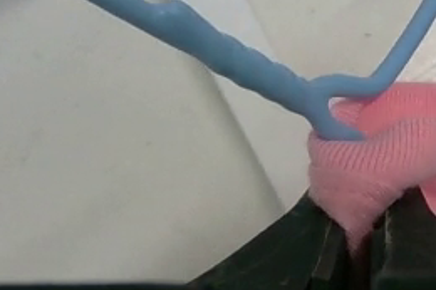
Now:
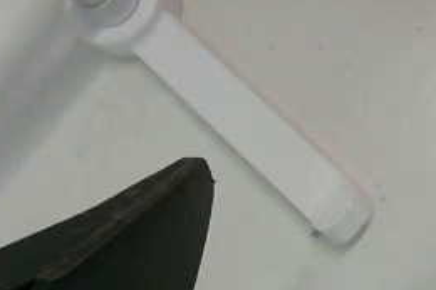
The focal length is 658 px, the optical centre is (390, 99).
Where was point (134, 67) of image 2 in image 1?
out of view
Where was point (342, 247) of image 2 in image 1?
hidden
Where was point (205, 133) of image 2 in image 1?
[199, 82]
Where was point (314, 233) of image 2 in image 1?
hidden
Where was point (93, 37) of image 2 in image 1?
out of view
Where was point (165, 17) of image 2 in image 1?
out of view
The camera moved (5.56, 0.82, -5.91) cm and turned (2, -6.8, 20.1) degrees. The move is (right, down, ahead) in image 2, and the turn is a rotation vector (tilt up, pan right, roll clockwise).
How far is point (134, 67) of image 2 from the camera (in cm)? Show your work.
Match in image 1: out of view, so can't triangulate
Estimated depth ≈ 37.6 cm
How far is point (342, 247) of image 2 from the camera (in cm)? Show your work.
Match in image 1: hidden, so can't triangulate
Estimated depth ≈ 34.7 cm
